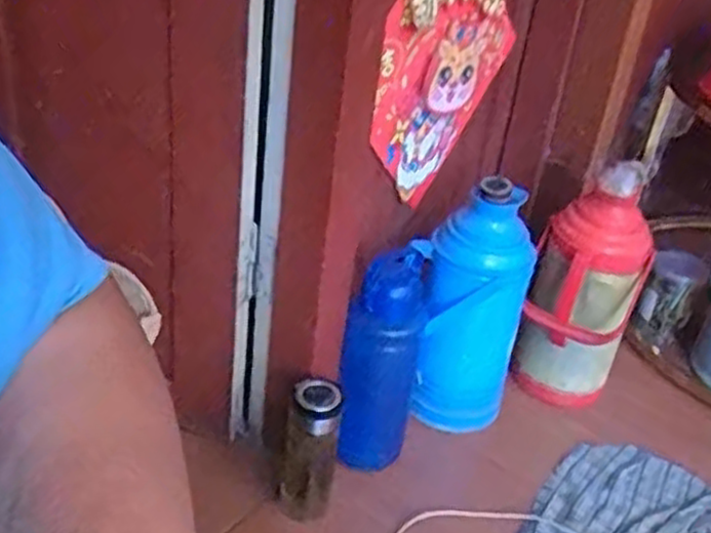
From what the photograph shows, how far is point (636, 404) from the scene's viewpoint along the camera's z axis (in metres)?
1.225

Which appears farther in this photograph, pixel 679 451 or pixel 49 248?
pixel 679 451

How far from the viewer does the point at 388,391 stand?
100.3 cm

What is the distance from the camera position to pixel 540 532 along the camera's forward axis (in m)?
1.014

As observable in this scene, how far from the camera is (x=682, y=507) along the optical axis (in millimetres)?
1075

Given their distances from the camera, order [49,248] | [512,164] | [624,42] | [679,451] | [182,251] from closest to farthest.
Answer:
[49,248]
[182,251]
[624,42]
[679,451]
[512,164]

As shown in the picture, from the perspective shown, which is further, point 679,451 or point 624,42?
point 679,451

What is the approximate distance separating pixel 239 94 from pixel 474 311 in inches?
17.62

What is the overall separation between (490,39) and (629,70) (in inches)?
8.94

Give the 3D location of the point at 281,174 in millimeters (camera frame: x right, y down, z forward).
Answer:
(-83, -104, 900)

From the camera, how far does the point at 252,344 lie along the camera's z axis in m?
1.016

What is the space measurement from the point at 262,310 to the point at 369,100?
1.002 ft

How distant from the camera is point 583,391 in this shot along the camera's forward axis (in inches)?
47.43

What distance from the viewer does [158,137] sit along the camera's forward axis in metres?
0.886

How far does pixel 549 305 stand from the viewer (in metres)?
1.112

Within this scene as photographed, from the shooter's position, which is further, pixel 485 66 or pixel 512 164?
pixel 512 164

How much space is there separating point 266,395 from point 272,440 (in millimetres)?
58

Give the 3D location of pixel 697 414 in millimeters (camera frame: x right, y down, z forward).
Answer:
(546, 237, 1238)

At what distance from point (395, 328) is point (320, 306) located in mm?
96

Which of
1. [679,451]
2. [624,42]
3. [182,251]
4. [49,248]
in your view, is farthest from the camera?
[679,451]

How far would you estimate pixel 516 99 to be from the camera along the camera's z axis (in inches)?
51.55

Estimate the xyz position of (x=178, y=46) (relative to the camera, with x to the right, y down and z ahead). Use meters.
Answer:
(-0.183, -0.227, 0.826)

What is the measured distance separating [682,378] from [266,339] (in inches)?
28.07
